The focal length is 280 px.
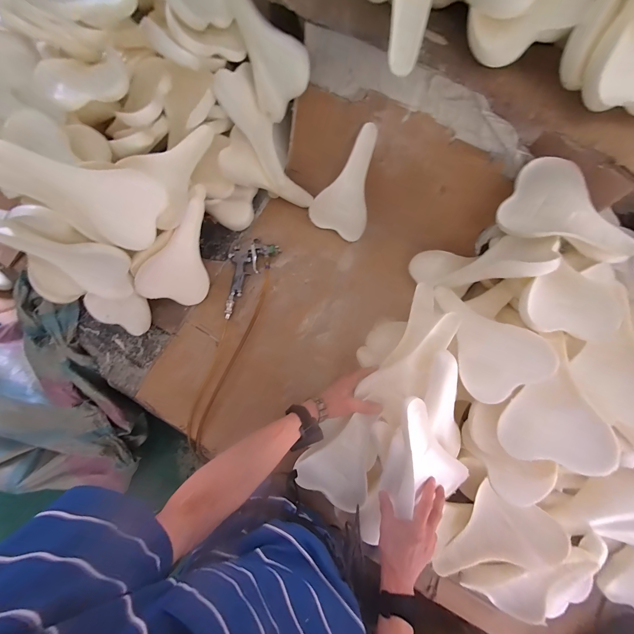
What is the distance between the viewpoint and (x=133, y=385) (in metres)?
0.72

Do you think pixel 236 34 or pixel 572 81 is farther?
pixel 236 34

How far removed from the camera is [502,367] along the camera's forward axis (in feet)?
1.71

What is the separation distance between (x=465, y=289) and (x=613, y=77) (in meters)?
0.39

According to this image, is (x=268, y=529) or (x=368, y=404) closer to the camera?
(x=268, y=529)

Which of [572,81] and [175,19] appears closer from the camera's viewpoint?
[572,81]

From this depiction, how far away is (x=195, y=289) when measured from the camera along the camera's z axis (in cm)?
71.5

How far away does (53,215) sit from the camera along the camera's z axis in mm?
522

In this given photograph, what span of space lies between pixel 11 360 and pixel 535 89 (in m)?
1.78

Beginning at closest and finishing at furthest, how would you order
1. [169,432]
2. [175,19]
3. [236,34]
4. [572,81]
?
[572,81] → [175,19] → [236,34] → [169,432]

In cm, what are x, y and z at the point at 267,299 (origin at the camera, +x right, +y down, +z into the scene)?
(-13.3, -4.8, 74.1)

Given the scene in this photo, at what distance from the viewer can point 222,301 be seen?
0.74 m

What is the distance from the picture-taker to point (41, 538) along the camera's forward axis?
0.22 m

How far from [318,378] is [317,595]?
1.309ft

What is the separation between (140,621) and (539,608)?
0.79 m

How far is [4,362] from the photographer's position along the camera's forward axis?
1.10 m

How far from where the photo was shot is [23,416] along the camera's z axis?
1.05m

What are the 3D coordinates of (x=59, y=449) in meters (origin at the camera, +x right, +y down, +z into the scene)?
(-1.014, 0.522, 1.093)

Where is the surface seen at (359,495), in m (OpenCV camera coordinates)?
(0.085, 0.356, 0.552)

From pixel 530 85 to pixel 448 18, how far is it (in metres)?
0.19

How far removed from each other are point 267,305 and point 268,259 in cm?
12.3

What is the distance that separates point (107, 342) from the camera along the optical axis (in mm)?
735

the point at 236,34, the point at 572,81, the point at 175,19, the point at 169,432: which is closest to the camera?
the point at 572,81
